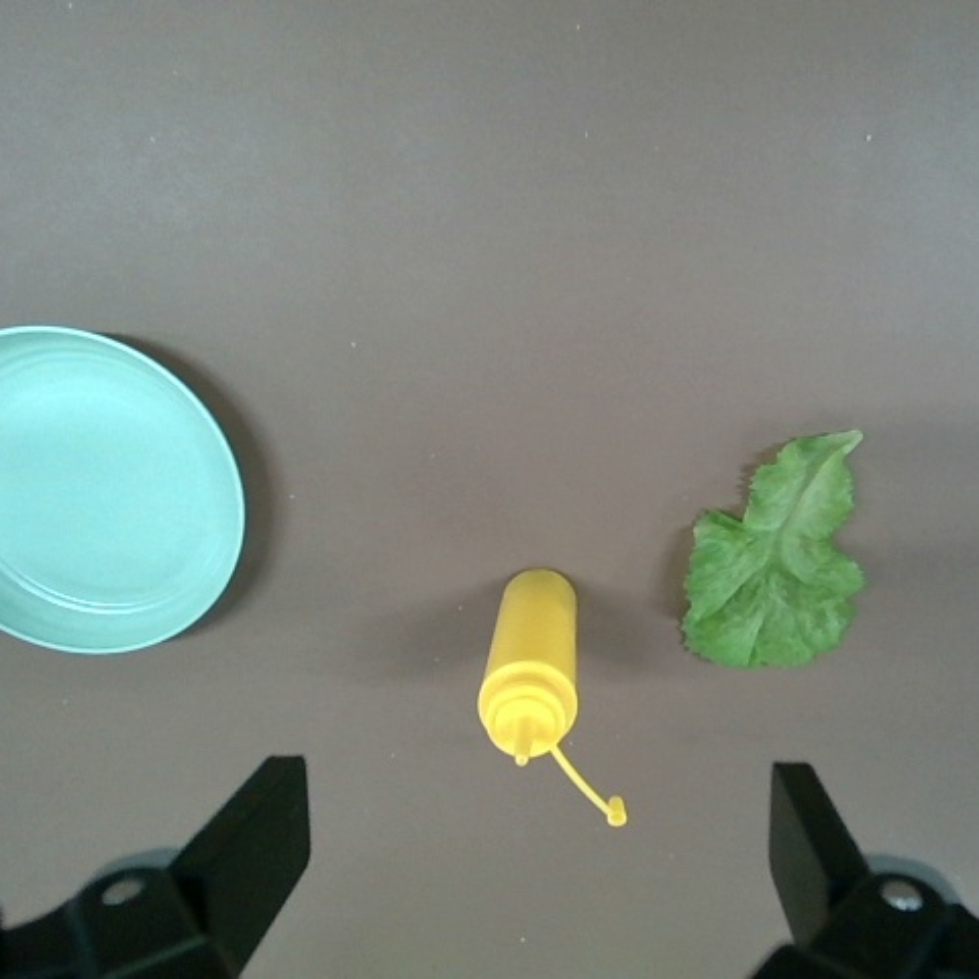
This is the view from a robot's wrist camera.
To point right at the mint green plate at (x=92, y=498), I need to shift 11.6 inches left and 0.8 inches up.
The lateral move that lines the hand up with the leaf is 4.8 inches right.
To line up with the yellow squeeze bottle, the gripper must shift left.
